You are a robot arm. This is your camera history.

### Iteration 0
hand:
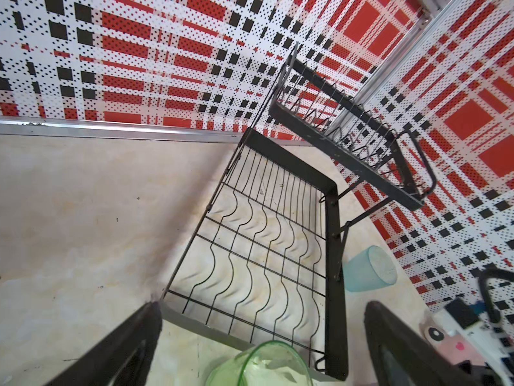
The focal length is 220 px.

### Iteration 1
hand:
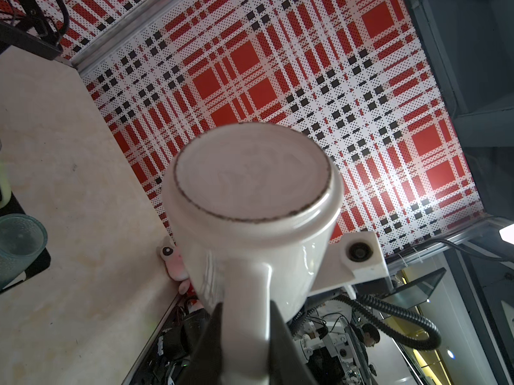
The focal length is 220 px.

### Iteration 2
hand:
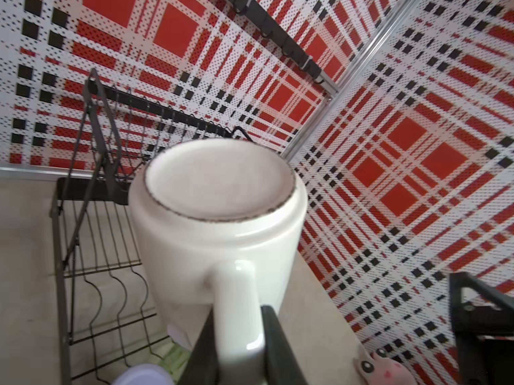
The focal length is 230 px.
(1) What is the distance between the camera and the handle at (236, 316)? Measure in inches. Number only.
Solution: 2.7
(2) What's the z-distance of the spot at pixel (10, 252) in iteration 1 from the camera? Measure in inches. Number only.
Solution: 8.6
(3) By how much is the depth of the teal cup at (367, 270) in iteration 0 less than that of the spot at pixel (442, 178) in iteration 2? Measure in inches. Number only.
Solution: 8.5
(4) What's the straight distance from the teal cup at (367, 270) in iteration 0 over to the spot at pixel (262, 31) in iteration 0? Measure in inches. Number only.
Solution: 19.7
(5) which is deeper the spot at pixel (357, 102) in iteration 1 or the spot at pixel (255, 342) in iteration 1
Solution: spot at pixel (357, 102) in iteration 1
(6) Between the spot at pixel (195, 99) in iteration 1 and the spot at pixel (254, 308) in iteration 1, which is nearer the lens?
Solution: spot at pixel (254, 308) in iteration 1
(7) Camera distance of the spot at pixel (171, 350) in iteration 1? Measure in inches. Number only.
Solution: 17.8
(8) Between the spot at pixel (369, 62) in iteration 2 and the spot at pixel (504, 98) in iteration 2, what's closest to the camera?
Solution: spot at pixel (504, 98) in iteration 2
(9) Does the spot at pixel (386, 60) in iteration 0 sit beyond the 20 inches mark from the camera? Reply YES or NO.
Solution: YES
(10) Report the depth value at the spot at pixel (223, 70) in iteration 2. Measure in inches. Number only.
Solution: 21.4
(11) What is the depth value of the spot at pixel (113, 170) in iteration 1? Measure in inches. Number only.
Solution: 23.2
